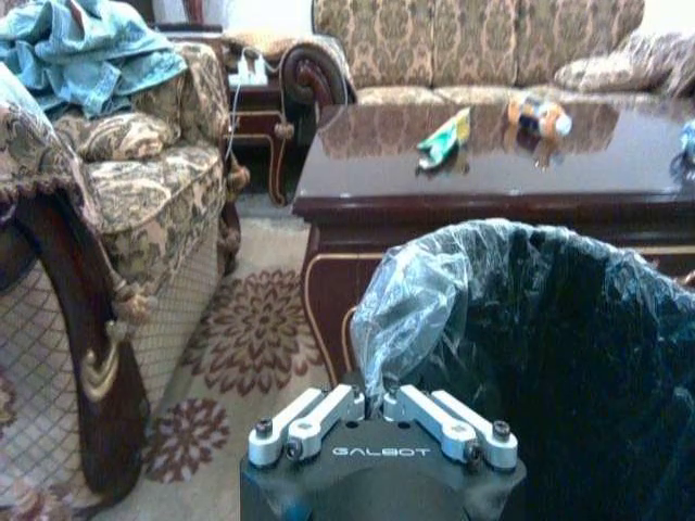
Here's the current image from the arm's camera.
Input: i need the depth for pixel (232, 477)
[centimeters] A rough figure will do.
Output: I'd estimate 84 cm.
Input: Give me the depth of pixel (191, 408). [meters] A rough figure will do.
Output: Pixel (191, 408) sits about 0.99 m away.
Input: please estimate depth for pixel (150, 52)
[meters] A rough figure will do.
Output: Looks like 1.12 m.
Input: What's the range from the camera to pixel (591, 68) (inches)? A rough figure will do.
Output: Roughly 75 in.
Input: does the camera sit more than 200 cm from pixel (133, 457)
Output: no
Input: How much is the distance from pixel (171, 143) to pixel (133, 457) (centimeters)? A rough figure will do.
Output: About 71 cm apart.
